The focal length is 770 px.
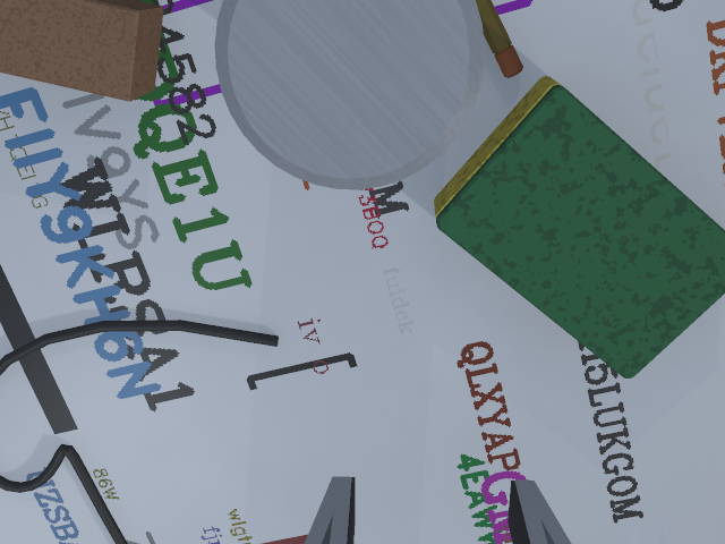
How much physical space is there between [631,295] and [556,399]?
0.075 metres

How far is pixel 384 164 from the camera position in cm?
19.4

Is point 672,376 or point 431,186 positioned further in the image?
point 672,376

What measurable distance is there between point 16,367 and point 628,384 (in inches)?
11.10

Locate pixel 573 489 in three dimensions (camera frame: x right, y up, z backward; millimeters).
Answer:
(102, -104, -372)

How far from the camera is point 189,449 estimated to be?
14.73 inches

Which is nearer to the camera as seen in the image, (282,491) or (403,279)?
(403,279)

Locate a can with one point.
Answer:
[350, 83]

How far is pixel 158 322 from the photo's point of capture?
0.346 meters

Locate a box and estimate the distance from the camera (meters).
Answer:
[67,42], 0.276 meters

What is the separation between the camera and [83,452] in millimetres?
378

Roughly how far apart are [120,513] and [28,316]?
0.368 ft

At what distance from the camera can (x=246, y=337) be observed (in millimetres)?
345

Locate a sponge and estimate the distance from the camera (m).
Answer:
(588, 230), 0.291 m

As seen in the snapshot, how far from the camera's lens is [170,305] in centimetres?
34.7

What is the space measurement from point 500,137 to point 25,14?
176 millimetres

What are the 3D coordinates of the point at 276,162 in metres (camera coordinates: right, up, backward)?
(-0.022, 0.028, -0.198)

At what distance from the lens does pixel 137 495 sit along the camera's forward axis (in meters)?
0.386

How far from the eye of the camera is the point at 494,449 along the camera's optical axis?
0.366 metres
